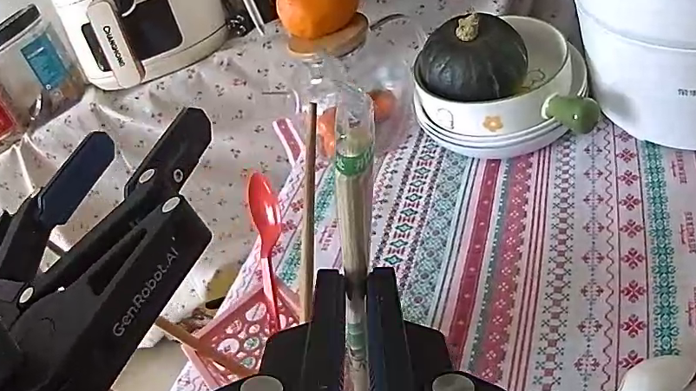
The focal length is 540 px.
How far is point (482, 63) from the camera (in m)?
0.449
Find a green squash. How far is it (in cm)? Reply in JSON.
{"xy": [473, 57], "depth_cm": 45.2}
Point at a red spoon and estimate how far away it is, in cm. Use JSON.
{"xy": [260, 194], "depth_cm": 31.8}
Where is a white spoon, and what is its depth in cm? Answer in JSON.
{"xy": [656, 378], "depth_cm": 26.9}
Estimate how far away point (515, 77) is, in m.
0.453
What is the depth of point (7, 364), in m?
0.116
